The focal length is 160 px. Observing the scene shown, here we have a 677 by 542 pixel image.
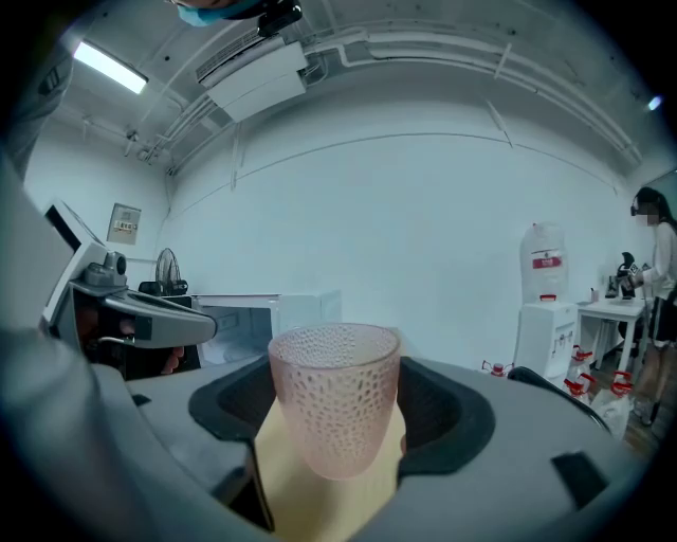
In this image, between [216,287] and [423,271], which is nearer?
[423,271]

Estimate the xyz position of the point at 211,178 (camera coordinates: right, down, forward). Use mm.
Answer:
(-1490, -1150, 1413)

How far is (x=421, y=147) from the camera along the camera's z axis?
2.922ft

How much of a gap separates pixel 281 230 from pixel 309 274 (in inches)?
15.96

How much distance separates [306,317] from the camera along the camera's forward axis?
0.956ft

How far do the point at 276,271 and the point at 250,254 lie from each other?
0.306m

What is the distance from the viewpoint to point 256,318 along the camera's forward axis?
2.106 feet

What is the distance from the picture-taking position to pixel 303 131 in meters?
1.141

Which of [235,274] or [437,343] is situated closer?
[437,343]

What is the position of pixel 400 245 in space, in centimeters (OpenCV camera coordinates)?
(37.4, -18.7, 91.5)

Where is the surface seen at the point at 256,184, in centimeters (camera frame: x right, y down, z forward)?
(-72.5, -81.5, 122.3)

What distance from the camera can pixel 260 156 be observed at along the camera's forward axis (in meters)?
1.243

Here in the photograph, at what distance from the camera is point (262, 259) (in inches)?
45.44

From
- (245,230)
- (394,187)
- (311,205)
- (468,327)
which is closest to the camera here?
(468,327)

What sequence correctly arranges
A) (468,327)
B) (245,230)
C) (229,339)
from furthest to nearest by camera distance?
(245,230) > (468,327) > (229,339)

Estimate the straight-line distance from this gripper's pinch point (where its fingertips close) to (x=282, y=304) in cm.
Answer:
21.8

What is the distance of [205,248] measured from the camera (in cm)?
135.9

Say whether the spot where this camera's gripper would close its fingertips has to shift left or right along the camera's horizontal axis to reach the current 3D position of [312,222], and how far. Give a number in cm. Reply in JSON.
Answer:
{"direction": "left", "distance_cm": 16.8}

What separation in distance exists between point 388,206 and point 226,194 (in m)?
1.537

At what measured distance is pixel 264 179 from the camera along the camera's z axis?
120.2cm

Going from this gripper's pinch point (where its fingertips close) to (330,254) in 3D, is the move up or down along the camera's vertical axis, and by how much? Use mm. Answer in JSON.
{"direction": "up", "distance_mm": 192}

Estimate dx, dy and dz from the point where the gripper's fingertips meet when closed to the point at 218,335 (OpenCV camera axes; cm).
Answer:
(-42.0, 15.7, 36.9)

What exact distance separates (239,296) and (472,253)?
1.161 meters

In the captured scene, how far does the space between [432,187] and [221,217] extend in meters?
1.803

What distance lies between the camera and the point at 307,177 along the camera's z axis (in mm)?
1096

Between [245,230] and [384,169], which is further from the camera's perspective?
[245,230]

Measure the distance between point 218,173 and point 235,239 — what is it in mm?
979
